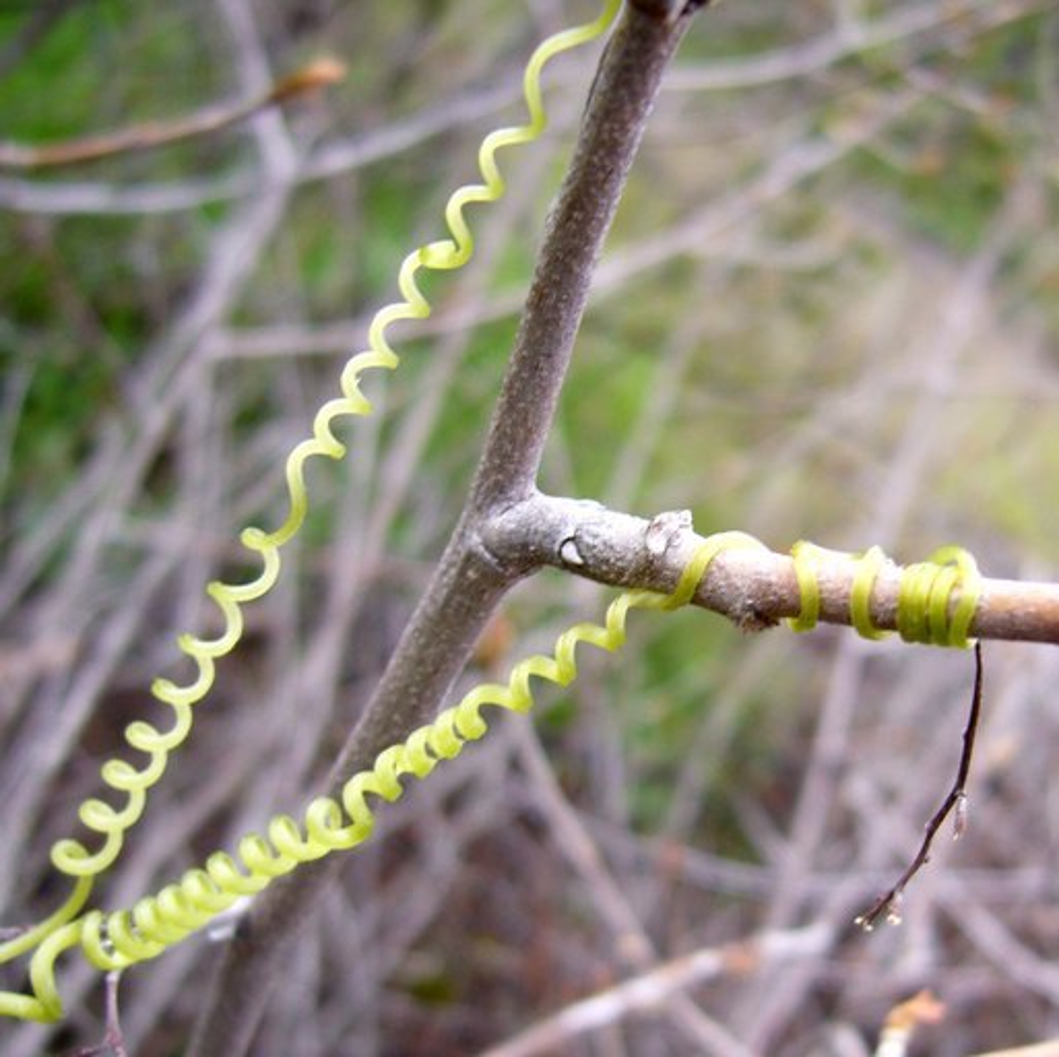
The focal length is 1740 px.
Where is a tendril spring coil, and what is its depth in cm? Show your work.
Pixel: (917, 595)
Edge pixels: (799, 583), (977, 603)
Apparent span = sqrt((977 - 799)^2 + (603 - 583)^2) = 179 px
Real span ≈ 1.2 cm
Depth = focal length * real span / apparent span = 1740 * 1.2 / 179 = 11.7 cm
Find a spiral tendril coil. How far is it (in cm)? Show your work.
Pixel: (356, 799)
Edge pixels: (46, 985), (752, 539)
Apparent span = sqrt((752 - 46)^2 + (985 - 539)^2) = 835 px
Real span ≈ 6.6 cm
Depth = focal length * real span / apparent span = 1740 * 6.6 / 835 = 13.8 cm
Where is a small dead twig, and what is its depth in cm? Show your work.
Pixel: (940, 816)
Edge pixels: (870, 930), (981, 647)
Apparent span = sqrt((981 - 870)^2 + (930 - 647)^2) = 304 px
Real span ≈ 2.3 cm
Depth = focal length * real span / apparent span = 1740 * 2.3 / 304 = 13.2 cm
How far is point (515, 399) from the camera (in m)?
0.13
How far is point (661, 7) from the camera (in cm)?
11.1
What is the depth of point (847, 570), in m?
0.12
